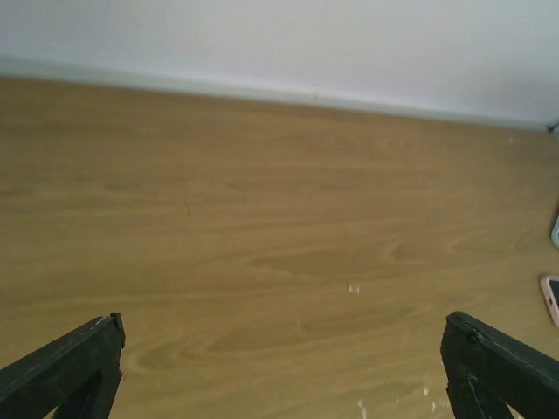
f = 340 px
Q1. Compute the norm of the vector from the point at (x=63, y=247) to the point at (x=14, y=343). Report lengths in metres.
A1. roughly 0.080 metres

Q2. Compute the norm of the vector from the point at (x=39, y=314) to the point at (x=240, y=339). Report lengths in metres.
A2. roughly 0.166 metres

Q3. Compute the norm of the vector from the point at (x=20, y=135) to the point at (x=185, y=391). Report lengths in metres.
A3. roughly 0.278 metres

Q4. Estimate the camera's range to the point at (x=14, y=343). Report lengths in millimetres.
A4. Somewhere near 256 millimetres.

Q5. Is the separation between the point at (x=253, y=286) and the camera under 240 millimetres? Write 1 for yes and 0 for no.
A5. 0

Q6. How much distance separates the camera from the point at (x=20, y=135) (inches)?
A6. It's about 12.5 inches away.

